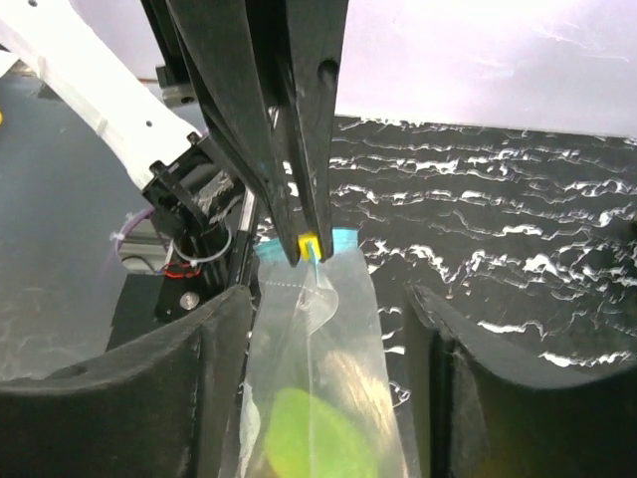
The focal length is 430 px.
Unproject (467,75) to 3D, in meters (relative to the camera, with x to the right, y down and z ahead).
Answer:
(0.228, -0.250, 0.645)

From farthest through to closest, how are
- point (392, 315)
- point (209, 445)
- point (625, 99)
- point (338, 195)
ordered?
1. point (625, 99)
2. point (338, 195)
3. point (392, 315)
4. point (209, 445)

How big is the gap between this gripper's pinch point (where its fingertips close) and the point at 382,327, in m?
0.334

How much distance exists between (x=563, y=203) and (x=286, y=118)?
21.24 inches

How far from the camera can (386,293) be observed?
1.615ft

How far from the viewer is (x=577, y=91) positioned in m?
0.644

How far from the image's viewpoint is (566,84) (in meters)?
0.636

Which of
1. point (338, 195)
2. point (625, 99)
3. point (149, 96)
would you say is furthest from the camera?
point (625, 99)

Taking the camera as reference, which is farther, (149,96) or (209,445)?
(149,96)

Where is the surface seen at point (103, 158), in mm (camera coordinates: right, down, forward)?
(-289, -108, 602)

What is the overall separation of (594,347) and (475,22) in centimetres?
44.6

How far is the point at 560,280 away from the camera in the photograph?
19.90 inches

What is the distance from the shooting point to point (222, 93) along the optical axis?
145 millimetres

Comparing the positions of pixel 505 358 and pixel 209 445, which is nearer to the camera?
pixel 505 358

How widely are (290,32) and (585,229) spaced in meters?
0.557

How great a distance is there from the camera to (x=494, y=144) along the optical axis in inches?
25.26

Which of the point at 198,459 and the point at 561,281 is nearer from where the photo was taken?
the point at 198,459

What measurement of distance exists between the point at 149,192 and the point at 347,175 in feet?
0.897

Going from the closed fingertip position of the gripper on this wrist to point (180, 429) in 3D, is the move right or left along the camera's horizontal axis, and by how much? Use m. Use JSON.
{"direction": "left", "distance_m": 0.030}

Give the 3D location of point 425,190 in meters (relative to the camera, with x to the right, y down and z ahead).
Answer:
(0.148, -0.066, 0.585)

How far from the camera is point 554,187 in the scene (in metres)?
0.594

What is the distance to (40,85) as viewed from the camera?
2.262ft

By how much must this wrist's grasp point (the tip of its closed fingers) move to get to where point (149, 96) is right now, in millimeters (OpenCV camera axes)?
(-154, -148, 252)

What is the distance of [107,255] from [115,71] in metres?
0.220

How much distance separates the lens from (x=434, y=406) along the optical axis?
3.96 inches

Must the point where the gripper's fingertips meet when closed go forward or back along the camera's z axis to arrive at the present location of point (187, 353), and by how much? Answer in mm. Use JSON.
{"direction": "back", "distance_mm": 58}

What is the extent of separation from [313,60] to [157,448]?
0.401 ft
